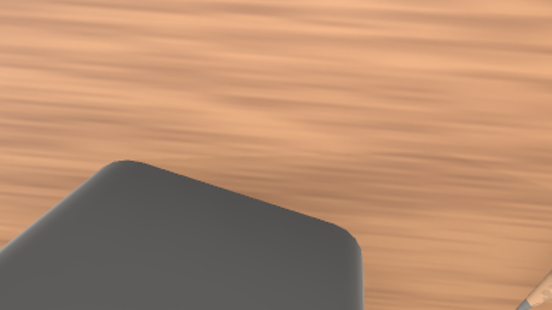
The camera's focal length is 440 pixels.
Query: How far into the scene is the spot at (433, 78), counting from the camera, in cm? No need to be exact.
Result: Estimated at 11 cm.
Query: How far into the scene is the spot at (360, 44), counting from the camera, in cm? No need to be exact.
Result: Estimated at 11 cm.
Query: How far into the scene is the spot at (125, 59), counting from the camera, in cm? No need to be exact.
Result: Estimated at 12 cm.
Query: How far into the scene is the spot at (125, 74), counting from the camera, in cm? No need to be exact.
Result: Estimated at 12 cm.
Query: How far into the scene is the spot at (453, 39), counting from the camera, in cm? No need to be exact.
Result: Estimated at 10 cm.
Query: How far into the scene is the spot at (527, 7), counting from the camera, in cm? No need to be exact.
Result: Estimated at 10 cm.
